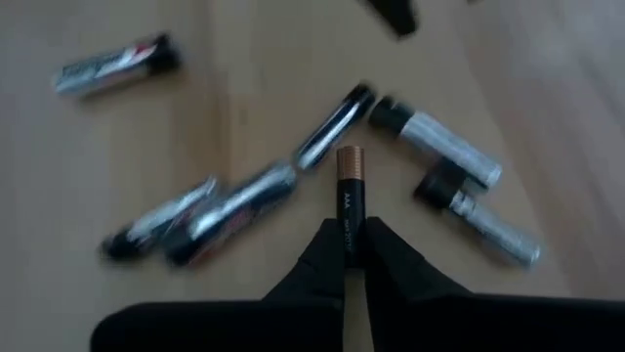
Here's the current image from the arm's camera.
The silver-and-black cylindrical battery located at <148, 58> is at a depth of 125 millimeters.
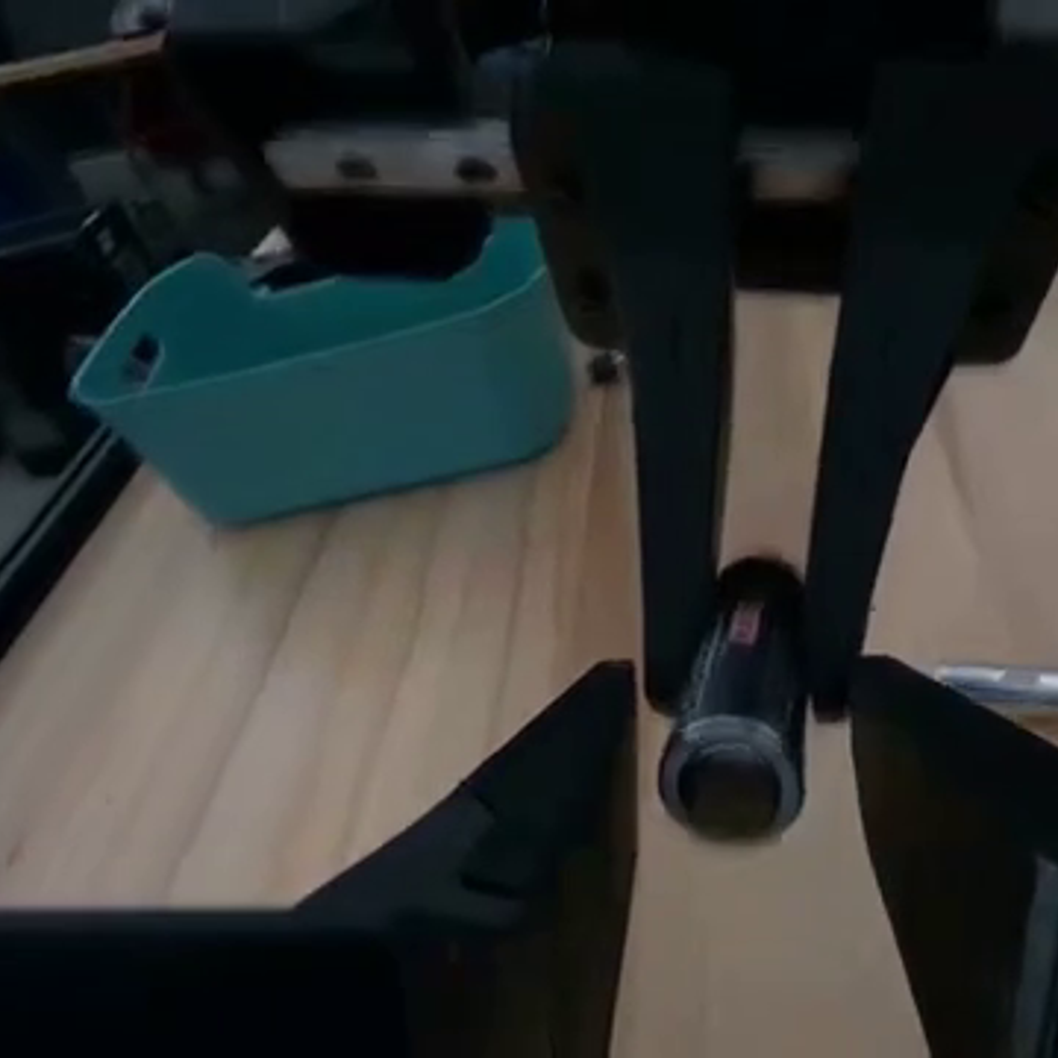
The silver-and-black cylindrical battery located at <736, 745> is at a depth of 90 millimeters.
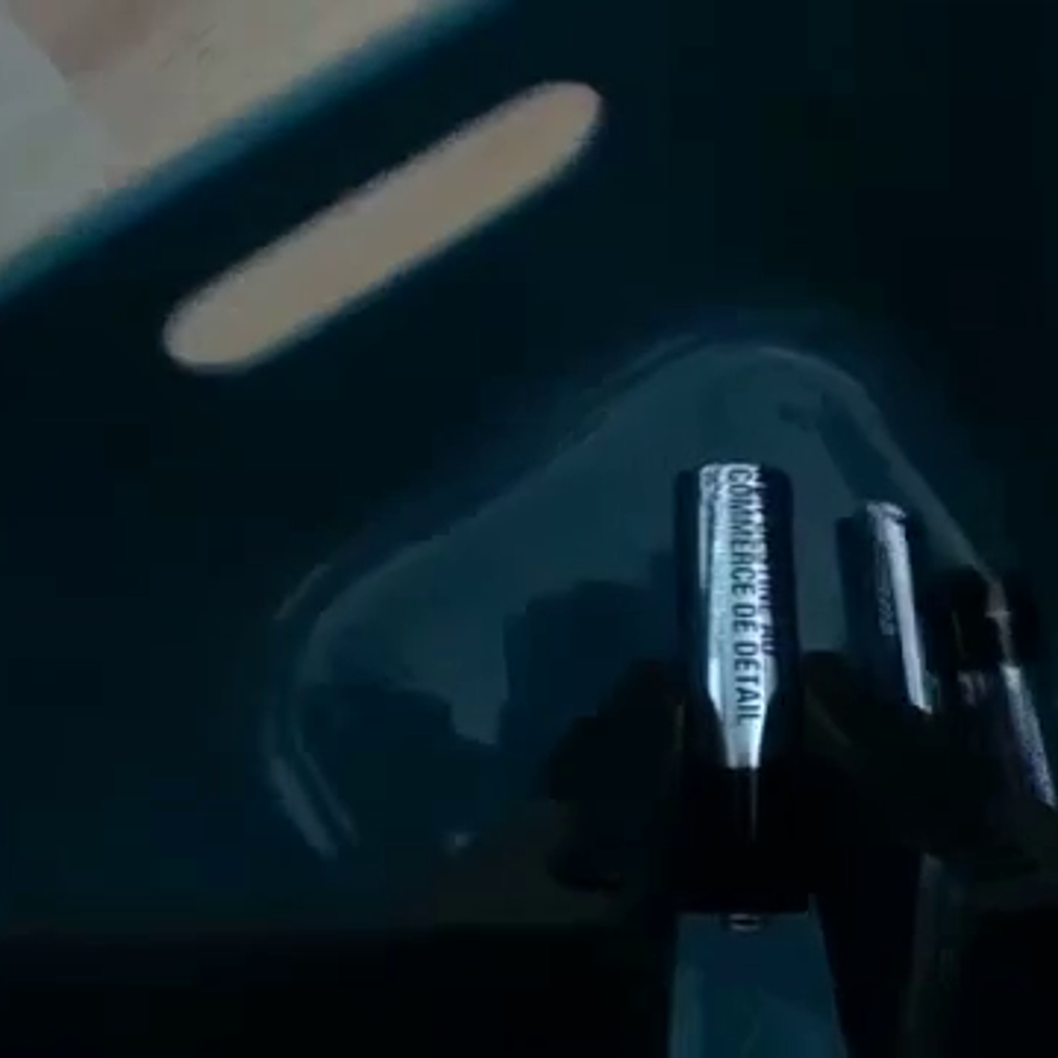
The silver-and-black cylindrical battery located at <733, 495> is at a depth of 108 millimeters.
